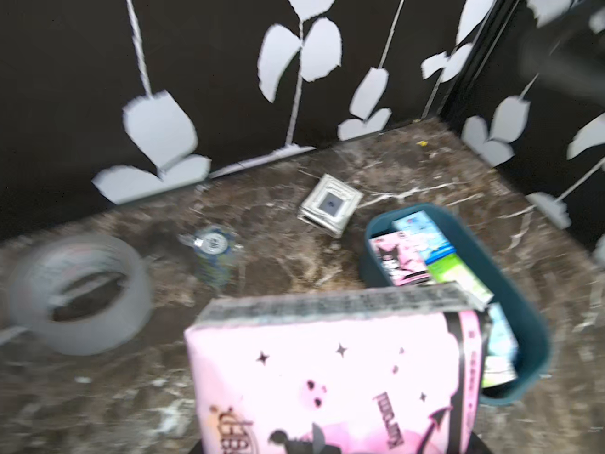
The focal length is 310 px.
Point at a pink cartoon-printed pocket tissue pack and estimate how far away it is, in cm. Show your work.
Pixel: (334, 406)
Opposite edges: (196, 414), (479, 378)
Size in pixels = sqrt((479 - 196)^2 + (414 - 378)^2) = 285 px
Real size ≈ 6.3 cm
Depth = focal length * real size / size in pixels = 310 * 6.3 / 285 = 6.9 cm
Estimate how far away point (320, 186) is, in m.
0.472
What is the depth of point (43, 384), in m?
0.265
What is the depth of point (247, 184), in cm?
45.8
